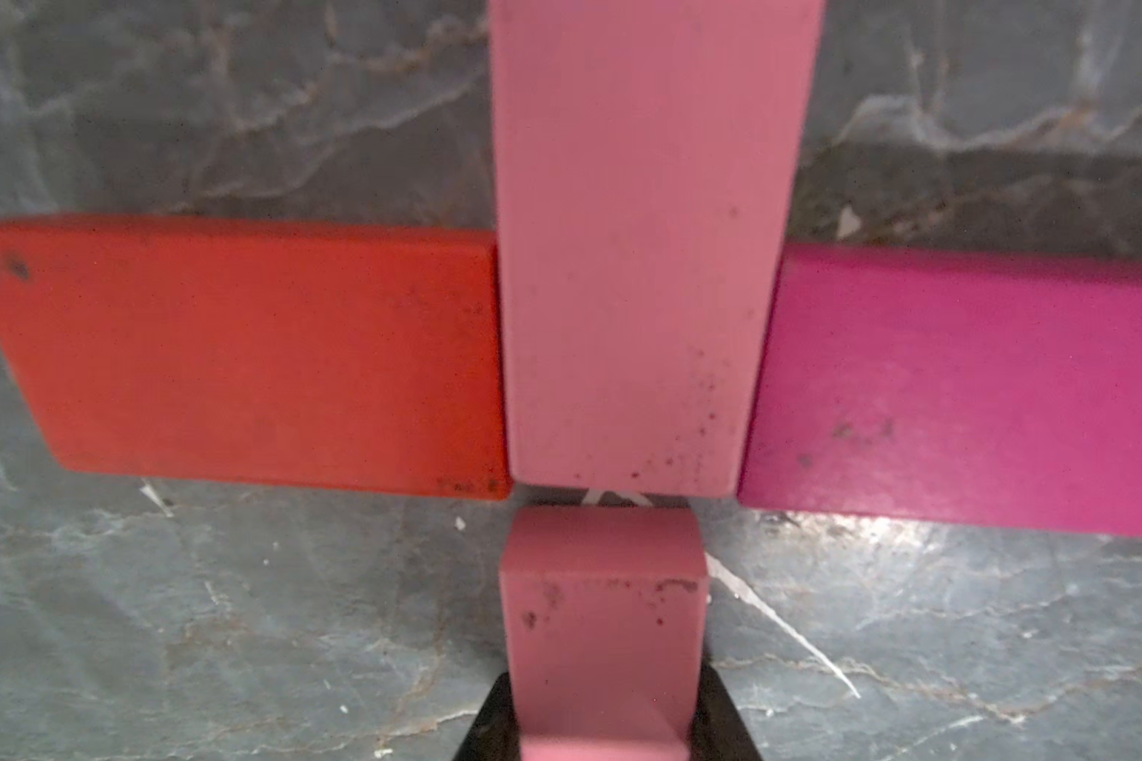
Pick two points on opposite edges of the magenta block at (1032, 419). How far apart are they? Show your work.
Actual size: about 2.9 cm
Edges: (1024, 527), (1044, 260)
Apparent size = sqrt((1044 - 1024)^2 + (527 - 260)^2) = 268 px
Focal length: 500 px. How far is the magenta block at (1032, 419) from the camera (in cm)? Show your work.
Distance = focal length * actual size / apparent size = 500 * 2.9 / 268 = 5.4 cm
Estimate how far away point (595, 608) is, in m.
0.068
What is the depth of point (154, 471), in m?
0.064
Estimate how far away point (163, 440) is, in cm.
6.2
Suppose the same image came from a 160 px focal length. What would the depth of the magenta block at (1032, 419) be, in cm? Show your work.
Distance = focal length * actual size / apparent size = 160 * 2.9 / 268 = 1.7 cm
